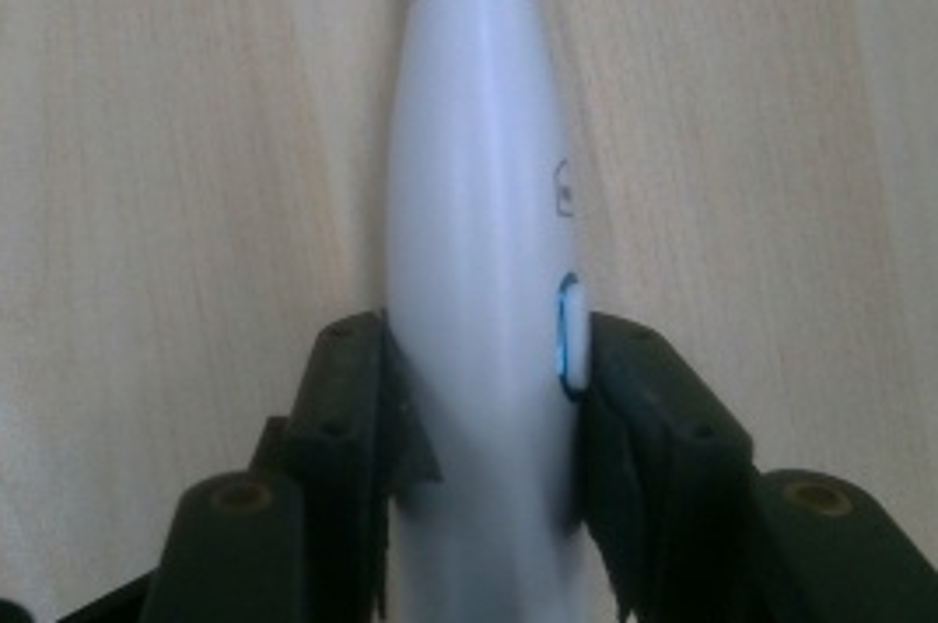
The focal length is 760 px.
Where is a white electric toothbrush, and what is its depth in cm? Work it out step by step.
Pixel: (488, 313)
Opposite edges: (390, 321), (586, 321)
Span in the image = 586 − 390 = 196 px
Physical span ≈ 2.3 cm
Distance from the camera = focal length × physical span / span in the image = 760 × 2.3 / 196 = 8.9 cm
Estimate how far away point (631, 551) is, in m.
0.076
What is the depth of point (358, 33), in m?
0.109
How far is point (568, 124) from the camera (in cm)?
11.2
